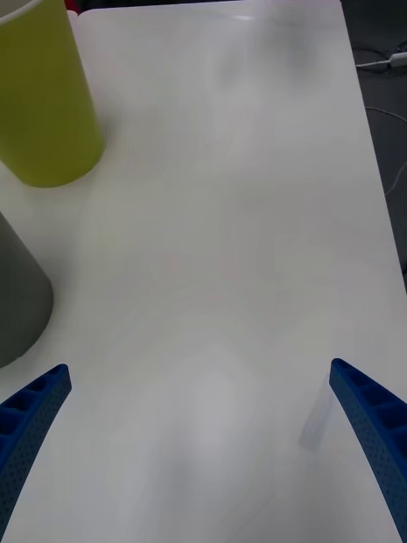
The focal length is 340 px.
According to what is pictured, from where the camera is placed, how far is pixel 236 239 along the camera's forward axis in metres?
0.459

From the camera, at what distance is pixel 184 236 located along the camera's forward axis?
0.470 m

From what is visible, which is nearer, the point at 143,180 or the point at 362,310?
the point at 362,310

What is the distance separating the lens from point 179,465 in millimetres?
335

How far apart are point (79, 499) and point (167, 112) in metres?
0.574

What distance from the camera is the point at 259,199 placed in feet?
1.608

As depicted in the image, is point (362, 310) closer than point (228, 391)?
No

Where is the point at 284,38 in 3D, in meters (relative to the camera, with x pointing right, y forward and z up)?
(0.163, 0.688, 0.468)

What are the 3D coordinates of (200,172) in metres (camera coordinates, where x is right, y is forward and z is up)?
(-0.004, 0.525, 0.150)

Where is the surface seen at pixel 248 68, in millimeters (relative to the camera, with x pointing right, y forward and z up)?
(84, 648, 382)

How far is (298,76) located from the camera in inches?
24.50

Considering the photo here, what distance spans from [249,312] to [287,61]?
0.515 metres

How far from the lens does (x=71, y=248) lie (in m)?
0.477

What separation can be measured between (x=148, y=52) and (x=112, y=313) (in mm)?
574

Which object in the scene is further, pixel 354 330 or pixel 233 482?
pixel 354 330

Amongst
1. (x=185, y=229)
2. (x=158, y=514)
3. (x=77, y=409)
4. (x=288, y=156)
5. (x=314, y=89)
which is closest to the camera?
(x=158, y=514)

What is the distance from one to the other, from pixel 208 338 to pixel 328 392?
0.459ft

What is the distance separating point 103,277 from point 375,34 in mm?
2481

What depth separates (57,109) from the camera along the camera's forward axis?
1.453 ft

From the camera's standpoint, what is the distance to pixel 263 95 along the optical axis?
60.6cm

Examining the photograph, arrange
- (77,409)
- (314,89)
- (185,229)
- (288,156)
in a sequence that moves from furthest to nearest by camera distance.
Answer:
(314,89) > (288,156) > (185,229) > (77,409)

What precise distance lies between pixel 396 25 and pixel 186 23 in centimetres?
206.4

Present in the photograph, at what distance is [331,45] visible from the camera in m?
0.662
